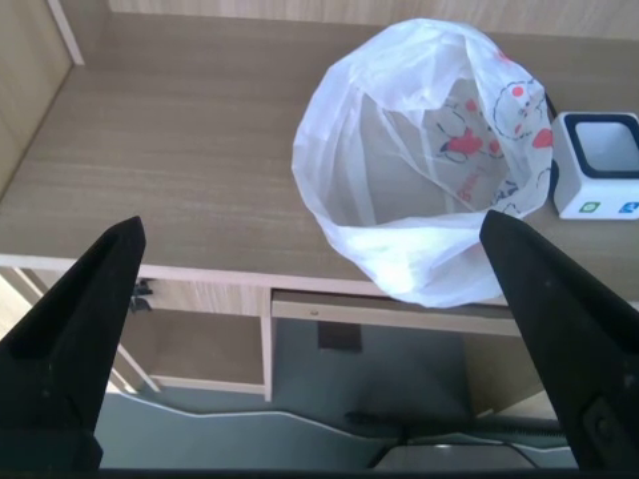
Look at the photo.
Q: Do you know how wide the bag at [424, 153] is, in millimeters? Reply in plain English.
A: That'd be about 258 mm.
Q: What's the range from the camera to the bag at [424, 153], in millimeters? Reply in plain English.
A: The bag at [424, 153] sits about 543 mm away.
